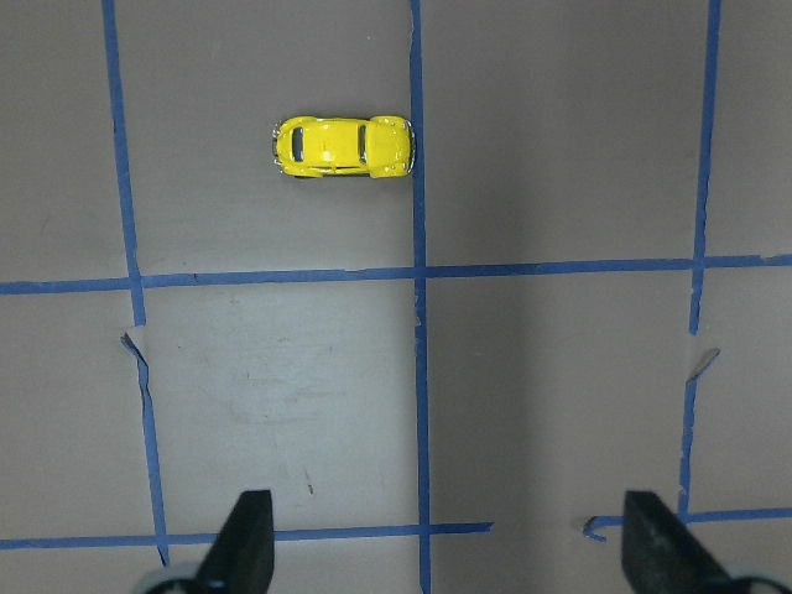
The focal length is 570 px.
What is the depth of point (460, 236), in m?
0.491
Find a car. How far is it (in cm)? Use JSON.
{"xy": [312, 147], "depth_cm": 45.1}
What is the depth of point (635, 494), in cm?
14.2
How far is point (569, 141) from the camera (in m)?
0.480
